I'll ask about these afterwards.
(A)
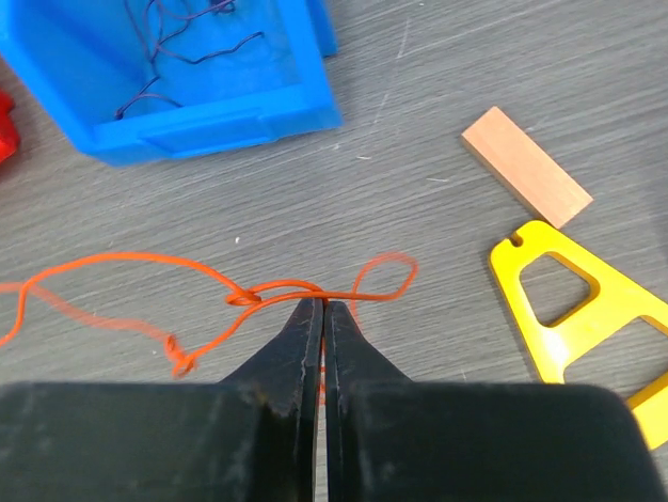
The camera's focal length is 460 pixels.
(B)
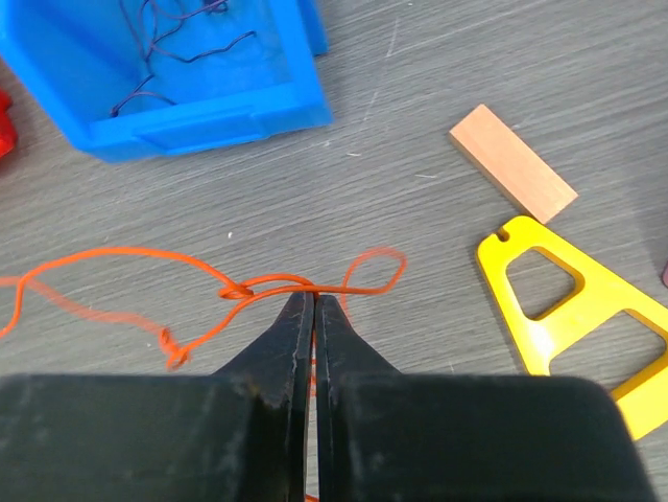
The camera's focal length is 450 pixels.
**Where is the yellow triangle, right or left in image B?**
right

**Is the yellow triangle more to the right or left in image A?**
right

